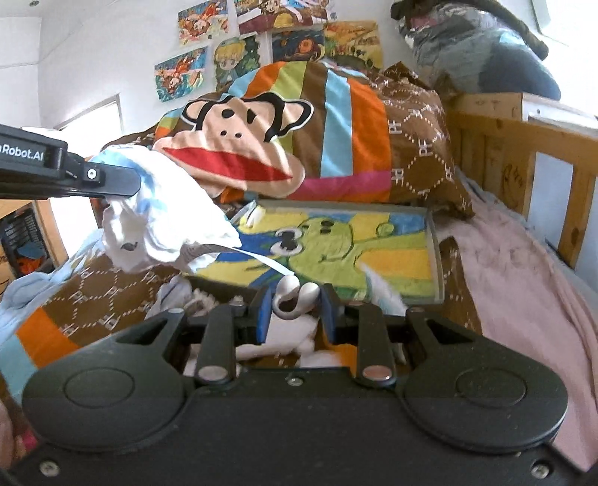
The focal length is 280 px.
For this image, is the spot at (285, 453) less than 3 in away from the camera? Write 1 for yes and 0 for no.
Answer: 1
From this vantage point, how far off is the spot at (456, 20)?
Answer: 28.3 in
how far behind the spot at (345, 310), depth-wise, is the spot at (473, 224)?
Answer: 17.1 in
Relative to the camera, is the spot at (167, 271) nearer than the spot at (260, 48)? Write 1 for yes and 0 for no.
Answer: 1
So how far away from us is the spot at (251, 34) in this picture?
Answer: 43.7 in
